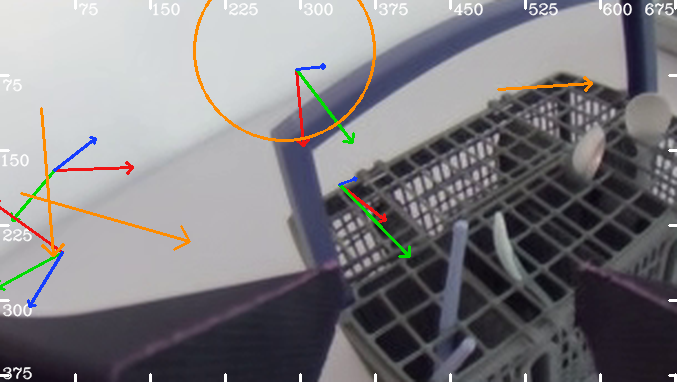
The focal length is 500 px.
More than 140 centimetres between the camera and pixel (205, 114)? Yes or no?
no
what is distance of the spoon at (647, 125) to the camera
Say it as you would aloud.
twenty-four centimetres
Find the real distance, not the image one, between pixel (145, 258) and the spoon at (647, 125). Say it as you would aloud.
forty-eight centimetres
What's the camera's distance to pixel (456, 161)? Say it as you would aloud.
twenty-nine centimetres
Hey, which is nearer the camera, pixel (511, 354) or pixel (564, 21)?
pixel (511, 354)
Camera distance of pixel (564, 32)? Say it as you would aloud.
sixty-two centimetres
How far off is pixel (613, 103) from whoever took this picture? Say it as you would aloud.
twenty-seven centimetres
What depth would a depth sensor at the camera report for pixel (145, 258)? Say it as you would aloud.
fifty-one centimetres
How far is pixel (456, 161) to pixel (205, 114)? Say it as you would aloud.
forty-six centimetres
